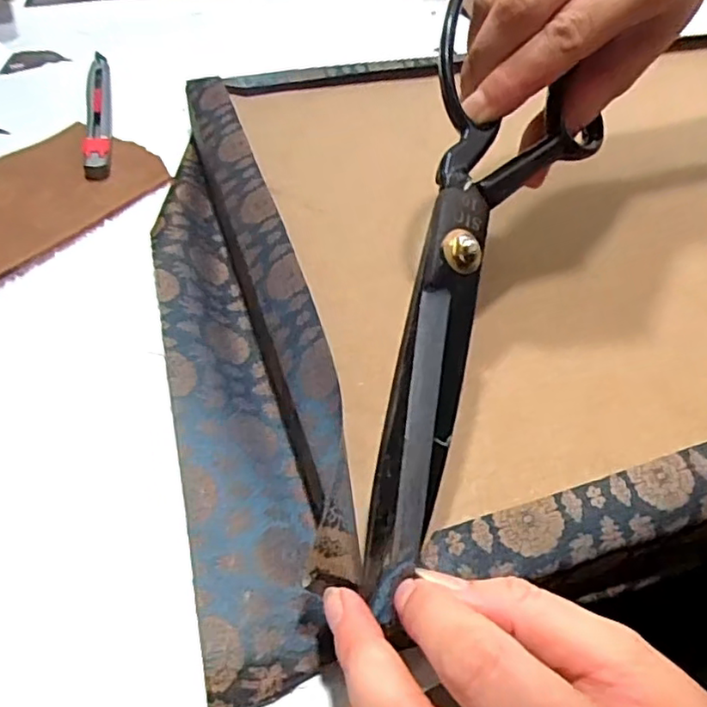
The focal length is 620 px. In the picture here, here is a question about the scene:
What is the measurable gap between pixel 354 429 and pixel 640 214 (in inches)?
8.35

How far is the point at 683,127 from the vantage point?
40.5 cm

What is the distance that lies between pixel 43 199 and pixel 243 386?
0.579ft

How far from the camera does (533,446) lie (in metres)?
0.236

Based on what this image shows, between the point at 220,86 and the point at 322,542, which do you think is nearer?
the point at 322,542

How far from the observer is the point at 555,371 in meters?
0.262

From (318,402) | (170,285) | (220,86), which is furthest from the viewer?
(220,86)

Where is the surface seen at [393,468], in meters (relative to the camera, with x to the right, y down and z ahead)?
(0.013, 0.036, 0.196)

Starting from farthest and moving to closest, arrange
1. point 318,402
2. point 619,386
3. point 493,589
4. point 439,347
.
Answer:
1. point 619,386
2. point 318,402
3. point 439,347
4. point 493,589

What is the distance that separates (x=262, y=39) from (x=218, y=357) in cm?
44.6

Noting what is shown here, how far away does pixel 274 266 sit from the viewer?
27.5 cm

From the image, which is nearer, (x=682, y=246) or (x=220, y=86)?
(x=682, y=246)

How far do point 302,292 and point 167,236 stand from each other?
3.87 inches

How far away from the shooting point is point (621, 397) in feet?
0.835

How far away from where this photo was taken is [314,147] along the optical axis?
0.352 m

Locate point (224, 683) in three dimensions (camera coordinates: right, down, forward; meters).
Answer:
(-0.040, 0.104, 0.195)

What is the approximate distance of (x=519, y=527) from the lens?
0.207 meters

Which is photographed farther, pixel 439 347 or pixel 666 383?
pixel 666 383

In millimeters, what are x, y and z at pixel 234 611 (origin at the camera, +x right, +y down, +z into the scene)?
(-40, 86, 207)

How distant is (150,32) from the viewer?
1.844 feet

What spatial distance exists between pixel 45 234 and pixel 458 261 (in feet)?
0.761

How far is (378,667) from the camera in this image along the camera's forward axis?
0.514ft

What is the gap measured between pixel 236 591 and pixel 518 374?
5.48 inches
